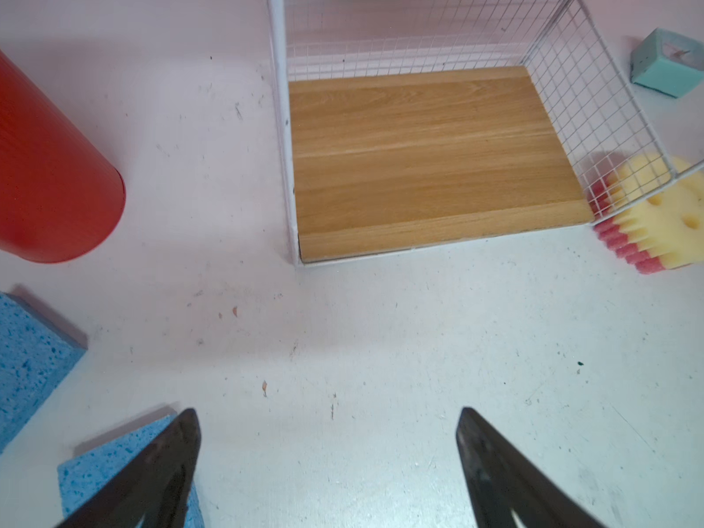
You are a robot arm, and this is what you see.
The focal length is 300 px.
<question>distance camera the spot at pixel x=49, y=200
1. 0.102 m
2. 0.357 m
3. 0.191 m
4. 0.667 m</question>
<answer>3</answer>
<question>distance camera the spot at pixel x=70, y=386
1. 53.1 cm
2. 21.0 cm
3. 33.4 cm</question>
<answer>2</answer>
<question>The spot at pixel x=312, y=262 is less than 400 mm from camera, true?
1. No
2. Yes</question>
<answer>2</answer>
